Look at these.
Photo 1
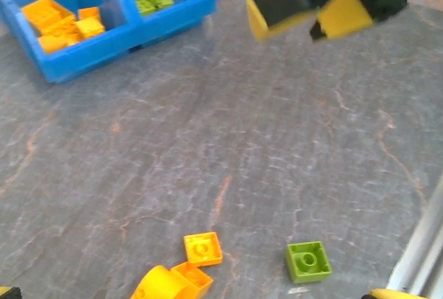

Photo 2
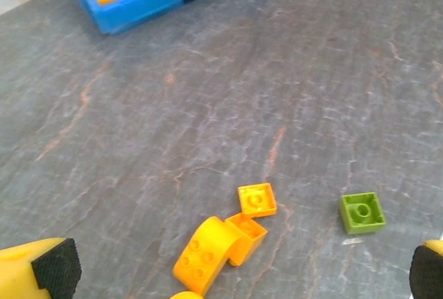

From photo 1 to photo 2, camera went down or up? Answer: Down
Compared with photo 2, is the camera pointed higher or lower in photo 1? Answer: Higher
